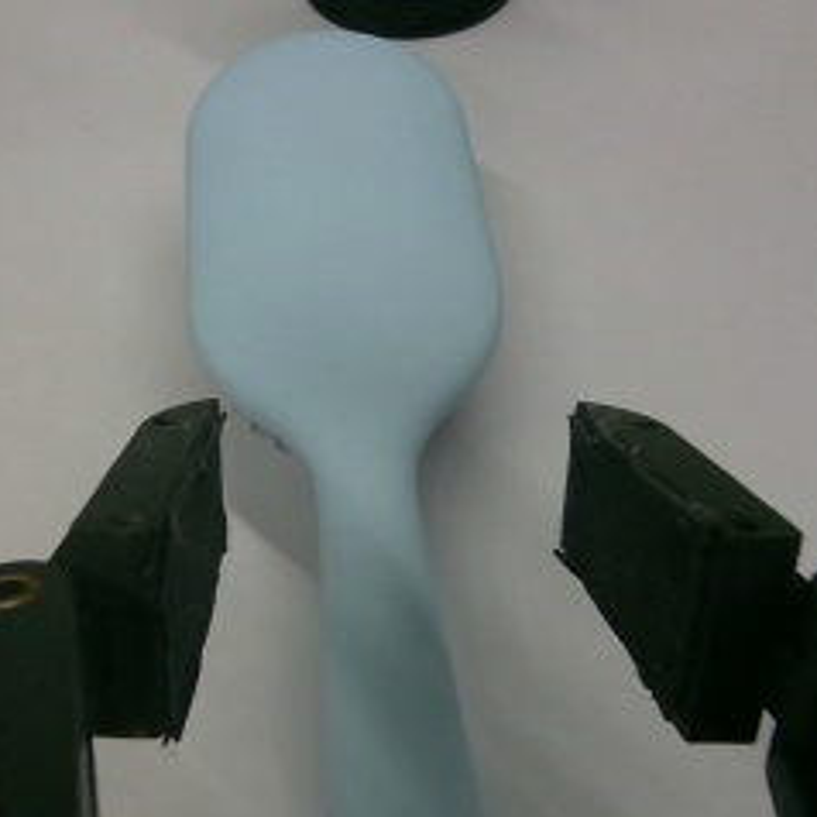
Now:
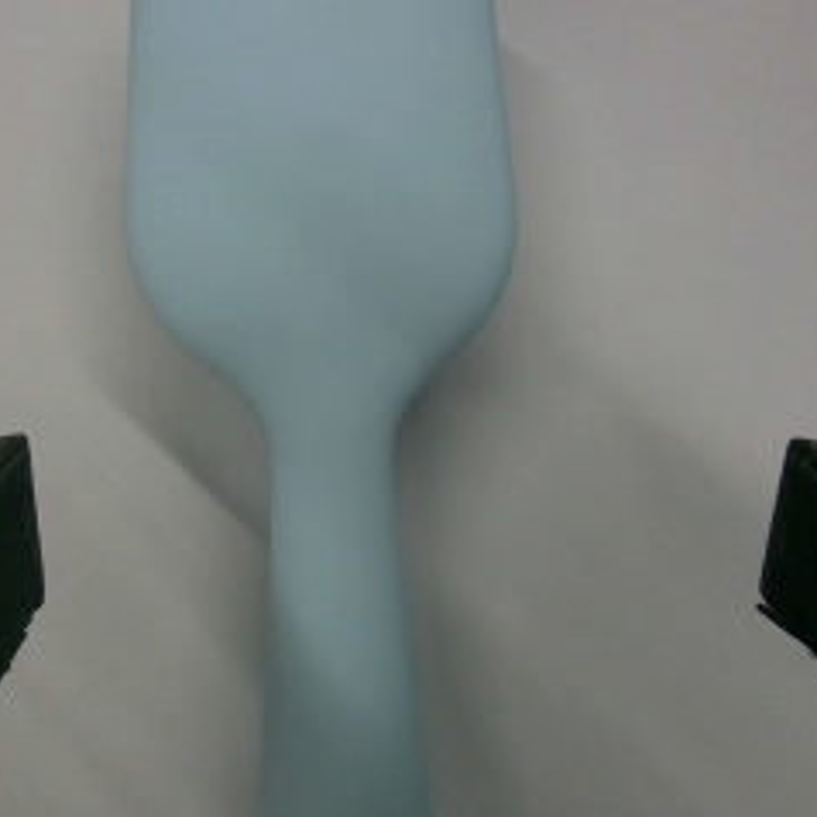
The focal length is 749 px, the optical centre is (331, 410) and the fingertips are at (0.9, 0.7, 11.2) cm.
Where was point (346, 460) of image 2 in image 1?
[378, 481]
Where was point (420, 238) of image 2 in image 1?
[423, 304]
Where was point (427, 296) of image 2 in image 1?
[433, 347]
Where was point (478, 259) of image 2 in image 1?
[474, 322]
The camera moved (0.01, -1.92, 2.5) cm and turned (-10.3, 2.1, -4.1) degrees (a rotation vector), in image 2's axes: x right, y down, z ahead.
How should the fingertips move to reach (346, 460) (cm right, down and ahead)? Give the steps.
In image 1: (378, 481)
Lens distortion: small
With the camera's turn undone = (378, 481) rotated by (10.3, -2.1, 4.1) degrees = (350, 348)
Shift in y = 348 - 460 = -112 px
Pixels from centre = 348 - 410 = -62 px
Depth = (focal length * move down - pixels from centre * move ahead) / shift = (749 * (-1.92) - (-62) * 2.5) / (-112) = (-1438.08 - (-155)) / (-112) = -1283.08 / (-112) = 11.5 cm
Right of the camera = (x - centre x) * depth / focal length = (346 - 331) * 11.5 / 749 = 0.2 cm
Down from the camera = (y - centre y) * depth / focal length = (460 - 410) * 11.5 / 749 = 0.8 cm
Offset = (right, down, depth) - fingertips = (0.2, 0.8, 11.5) - (0.9, 0.7, 11.2) = (-0.7, 0.1, 0.3) cm
Is that point where the fingertips would close? yes
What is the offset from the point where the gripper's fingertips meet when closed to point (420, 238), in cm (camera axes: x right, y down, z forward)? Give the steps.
In image 1: (423, 304)
Lens distortion: small
With the camera's turn undone = (423, 304) rotated by (10.3, -2.1, 4.1) degrees = (411, 169)
Shift in y = 169 - 238 = -69 px
Pixels from centre = 169 - 410 = -241 px
Depth = (focal length * move down - pixels from centre * move ahead) / shift = (749 * (-1.92) - (-241) * 2.5) / (-69) = (-1438.08 - (-602.5)) / (-69) = -835.58 / (-69) = 12.1 cm
Right of the camera = (x - centre x) * depth / focal length = (420 - 331) * 12.1 / 749 = 1.4 cm
Down from the camera = (y - centre y) * depth / focal length = (238 - 410) * 12.1 / 749 = -2.8 cm
Offset = (right, down, depth) - fingertips = (1.4, -2.8, 12.1) - (0.9, 0.7, 11.2) = (0.5, -3.5, 0.9) cm
Is that point where the fingertips would close? no
